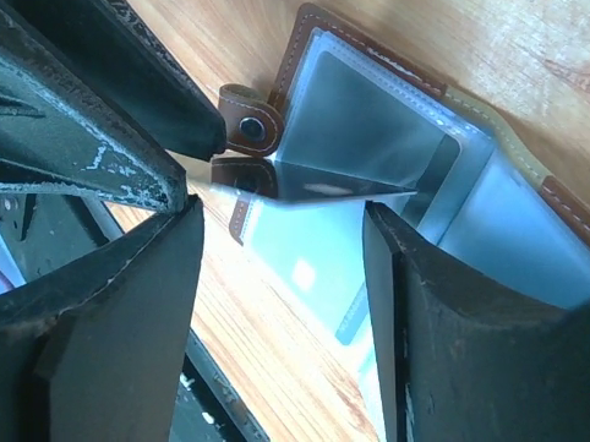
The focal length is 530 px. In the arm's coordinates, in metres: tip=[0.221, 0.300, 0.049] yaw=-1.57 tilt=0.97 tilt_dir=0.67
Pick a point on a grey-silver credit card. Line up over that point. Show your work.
Grey-silver credit card: at (283, 184)
Where the gripper would land: (357, 184)
Offset right in the image ≈ -0.003 m
Offset up in the image ≈ 0.006 m
Image right, in the arm's axes = (cos(yaw), sin(yaw)) = (cos(-1.57), sin(-1.57)) = (0.001, -1.000)
Image up, in the arm's axes = (-sin(yaw), cos(yaw)) = (1.000, 0.001)
Move = offset right · image right + offset up · image up = -0.003 · (0.001, -1.000) + 0.006 · (1.000, 0.001) = (0.006, 0.003) m
Goal = tip + move = (0.221, 0.300) + (0.006, 0.003) = (0.227, 0.303) m
Length of the move = √(0.006² + 0.003²) = 0.007 m
Already lined up (within 0.02 m)? 0.007 < 0.02, so yes
